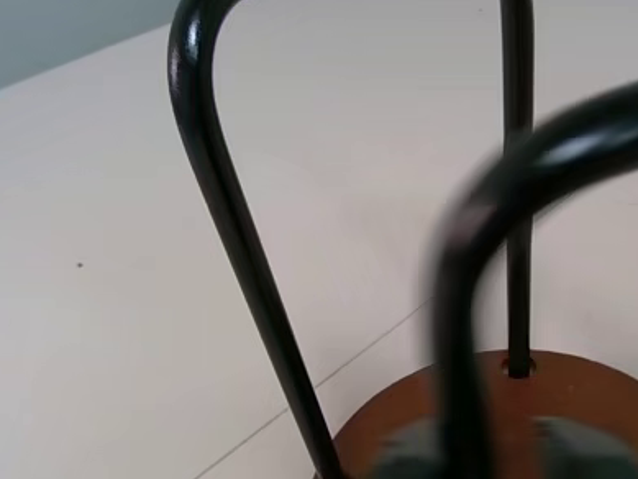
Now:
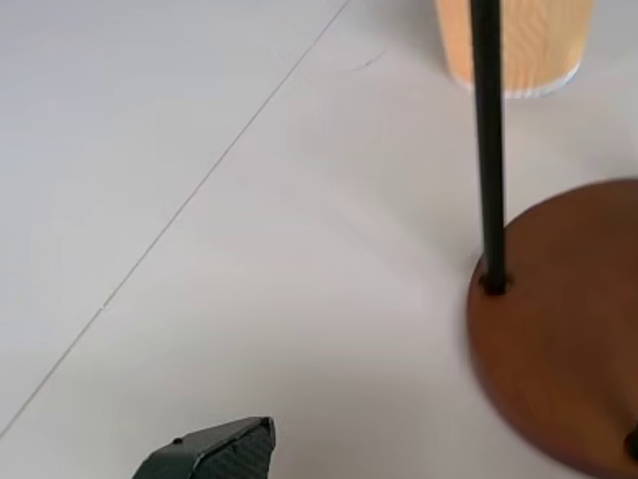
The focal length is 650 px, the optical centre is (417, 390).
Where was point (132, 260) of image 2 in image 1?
[362, 336]
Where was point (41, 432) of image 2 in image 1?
out of view
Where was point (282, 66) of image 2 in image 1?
hidden
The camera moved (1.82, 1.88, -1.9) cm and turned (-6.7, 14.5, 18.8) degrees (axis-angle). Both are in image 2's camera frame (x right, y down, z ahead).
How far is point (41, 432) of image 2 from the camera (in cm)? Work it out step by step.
Match in image 1: out of view, so can't triangulate
Depth by eye ~ 19.1 cm
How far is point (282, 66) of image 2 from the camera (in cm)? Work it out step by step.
Match in image 1: hidden, so can't triangulate
Depth by eye ~ 28.3 cm
